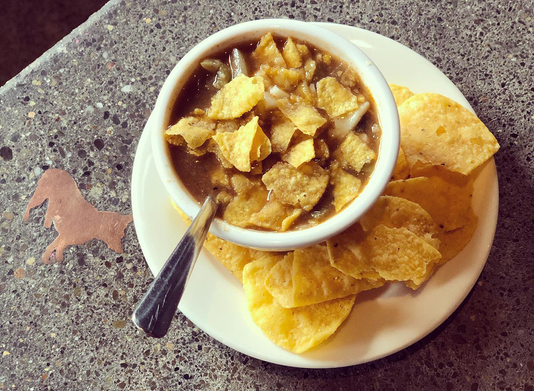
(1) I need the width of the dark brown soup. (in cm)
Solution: 10.0 centimetres
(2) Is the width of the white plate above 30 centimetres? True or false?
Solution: false
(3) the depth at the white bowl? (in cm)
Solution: 36.6 centimetres
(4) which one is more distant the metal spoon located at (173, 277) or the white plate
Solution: the white plate
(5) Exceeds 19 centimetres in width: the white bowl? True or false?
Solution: false
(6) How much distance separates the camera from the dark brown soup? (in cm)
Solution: 35.1 centimetres
